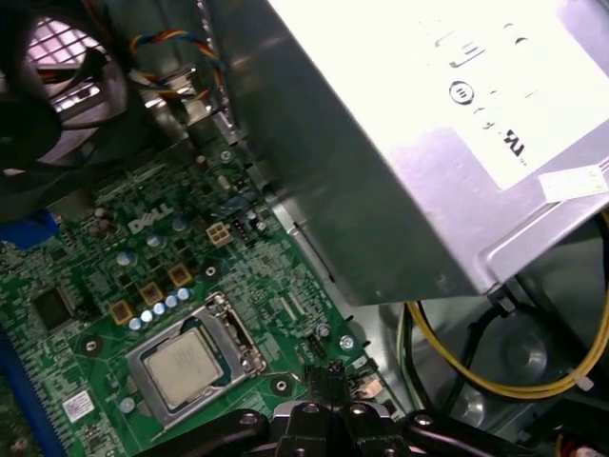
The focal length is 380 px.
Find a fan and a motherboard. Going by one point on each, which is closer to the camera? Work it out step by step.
Fan: pixel (108, 133), depth ≈ 16.5 cm
Motherboard: pixel (172, 309), depth ≈ 20.8 cm
Compare the depths: 16.5 < 20.8
Answer: fan
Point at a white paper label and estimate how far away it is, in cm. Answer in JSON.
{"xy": [525, 90], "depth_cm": 9.2}
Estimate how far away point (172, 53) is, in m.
0.184
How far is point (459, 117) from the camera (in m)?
0.089
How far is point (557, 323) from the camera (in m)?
0.231
